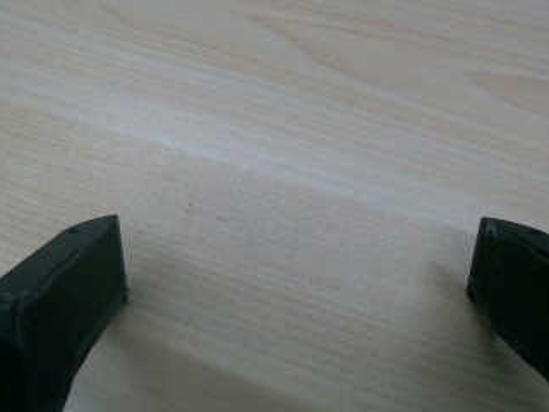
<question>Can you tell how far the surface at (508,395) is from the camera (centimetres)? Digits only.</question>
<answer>9.0</answer>
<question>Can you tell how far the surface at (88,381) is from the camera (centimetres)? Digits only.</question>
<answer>8.8</answer>
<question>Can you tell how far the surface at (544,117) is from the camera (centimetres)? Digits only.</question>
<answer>13.0</answer>
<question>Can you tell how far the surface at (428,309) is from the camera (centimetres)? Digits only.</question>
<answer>9.8</answer>
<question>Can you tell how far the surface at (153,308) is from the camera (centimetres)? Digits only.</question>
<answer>9.6</answer>
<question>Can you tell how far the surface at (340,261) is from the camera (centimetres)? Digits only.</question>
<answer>10.4</answer>
